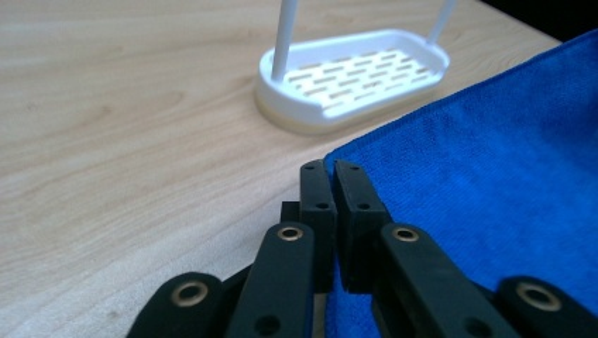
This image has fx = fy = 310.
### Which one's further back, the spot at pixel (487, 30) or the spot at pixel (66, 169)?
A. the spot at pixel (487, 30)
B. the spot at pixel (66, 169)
A

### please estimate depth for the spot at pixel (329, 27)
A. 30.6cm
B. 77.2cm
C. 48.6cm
A

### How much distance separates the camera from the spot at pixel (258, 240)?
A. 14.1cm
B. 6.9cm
A

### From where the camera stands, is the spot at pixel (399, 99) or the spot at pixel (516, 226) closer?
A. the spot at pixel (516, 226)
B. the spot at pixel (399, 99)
A

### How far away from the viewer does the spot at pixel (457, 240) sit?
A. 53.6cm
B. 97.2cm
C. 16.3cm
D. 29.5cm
C

